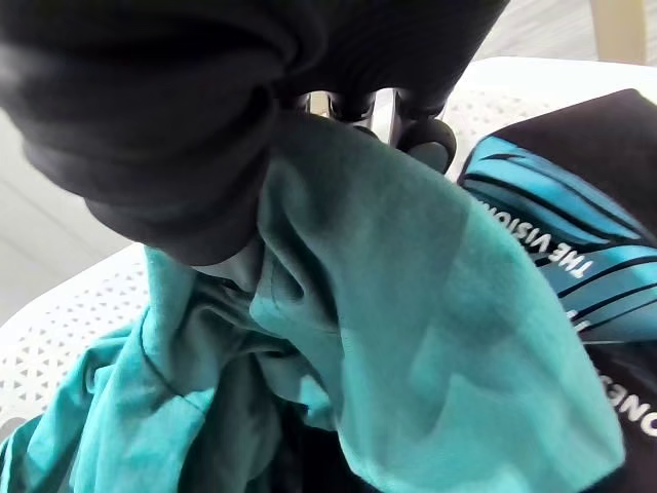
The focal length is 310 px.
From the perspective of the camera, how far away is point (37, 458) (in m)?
0.121

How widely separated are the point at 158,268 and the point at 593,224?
167 mm

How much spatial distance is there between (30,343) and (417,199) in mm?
243

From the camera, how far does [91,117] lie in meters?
0.041

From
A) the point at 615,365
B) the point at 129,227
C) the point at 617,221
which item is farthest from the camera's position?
the point at 617,221

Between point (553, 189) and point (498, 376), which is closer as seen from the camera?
point (498, 376)

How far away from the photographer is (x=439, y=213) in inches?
2.56

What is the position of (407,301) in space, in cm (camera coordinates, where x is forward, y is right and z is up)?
(6.8, 1.9, -1.0)

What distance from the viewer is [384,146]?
6.8 centimetres

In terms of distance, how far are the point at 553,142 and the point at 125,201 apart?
7.14 inches

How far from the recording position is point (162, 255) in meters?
0.087

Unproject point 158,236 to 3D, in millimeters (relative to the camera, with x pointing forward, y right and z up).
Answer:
(62, -32, 4)

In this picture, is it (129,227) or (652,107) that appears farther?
(652,107)

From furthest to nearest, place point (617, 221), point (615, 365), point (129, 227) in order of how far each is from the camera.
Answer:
point (617, 221)
point (615, 365)
point (129, 227)

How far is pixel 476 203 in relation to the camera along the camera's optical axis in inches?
2.54

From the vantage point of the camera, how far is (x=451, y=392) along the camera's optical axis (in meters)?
0.067

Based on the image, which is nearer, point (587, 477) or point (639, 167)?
point (587, 477)

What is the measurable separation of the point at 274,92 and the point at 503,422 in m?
0.081

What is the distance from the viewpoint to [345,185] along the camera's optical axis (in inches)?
2.64

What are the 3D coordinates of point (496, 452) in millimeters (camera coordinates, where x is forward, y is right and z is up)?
(64, 36, -40)

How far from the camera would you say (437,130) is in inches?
3.38

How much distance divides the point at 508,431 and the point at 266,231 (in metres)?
0.066

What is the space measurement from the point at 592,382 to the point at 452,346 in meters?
0.029
